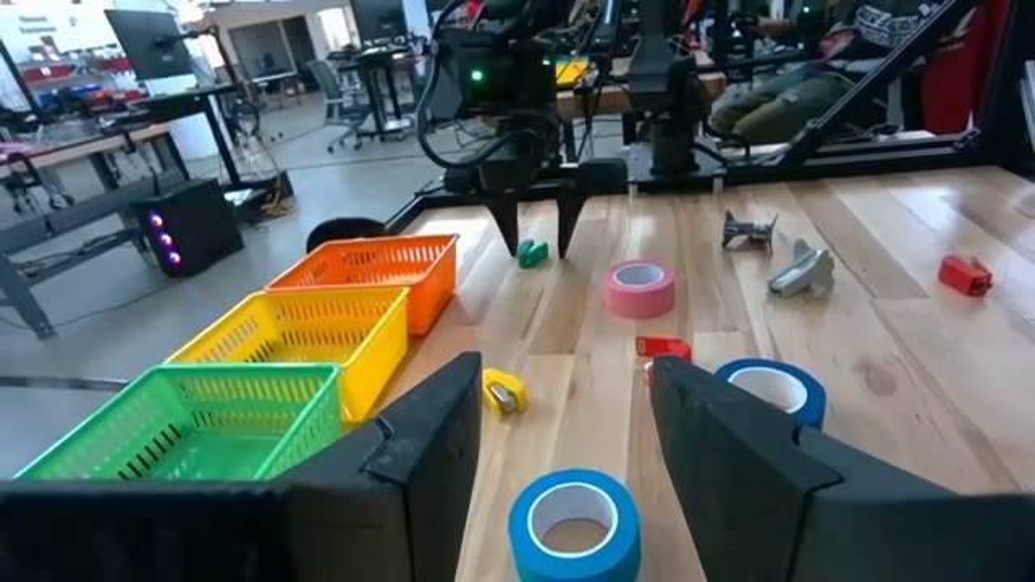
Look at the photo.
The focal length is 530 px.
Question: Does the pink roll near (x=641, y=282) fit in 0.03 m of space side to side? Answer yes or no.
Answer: No.

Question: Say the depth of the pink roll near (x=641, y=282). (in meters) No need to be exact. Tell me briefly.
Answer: 0.46 m from the camera.

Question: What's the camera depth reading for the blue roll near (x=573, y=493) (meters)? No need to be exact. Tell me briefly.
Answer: Maybe 0.26 m.

